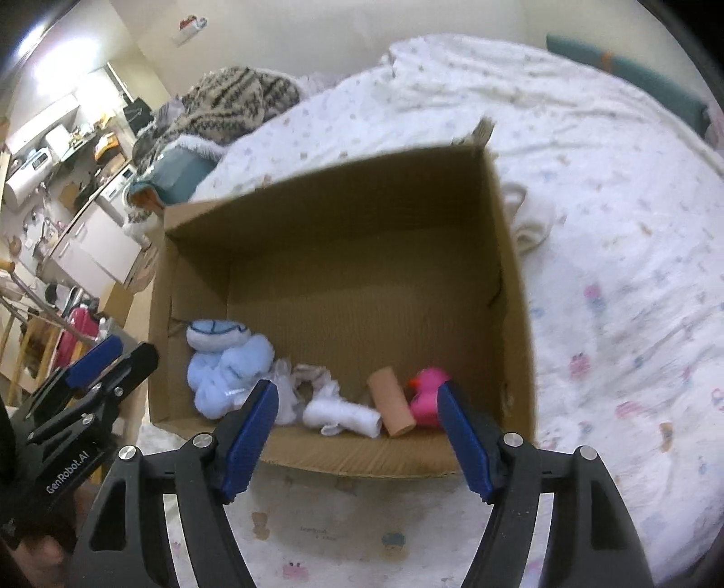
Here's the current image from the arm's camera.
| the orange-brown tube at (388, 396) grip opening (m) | 0.023 |
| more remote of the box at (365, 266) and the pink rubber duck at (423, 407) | box |
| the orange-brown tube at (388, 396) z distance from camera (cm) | 19.6 |
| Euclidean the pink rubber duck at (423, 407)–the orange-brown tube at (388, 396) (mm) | 28 |
